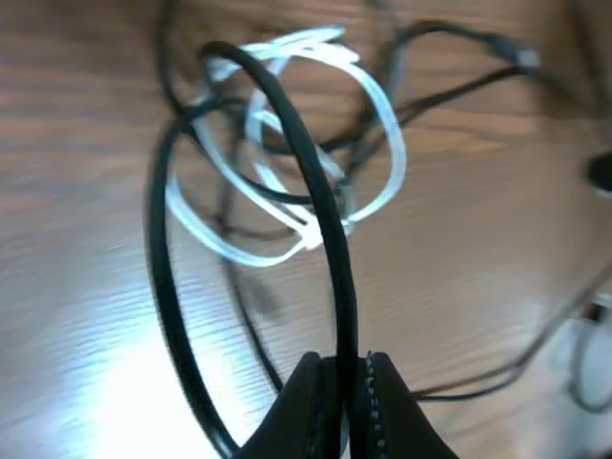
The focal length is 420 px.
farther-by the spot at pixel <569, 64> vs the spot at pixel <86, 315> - 10.7 centimetres
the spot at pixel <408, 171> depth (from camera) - 26.9 centimetres
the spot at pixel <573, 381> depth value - 39.9 centimetres
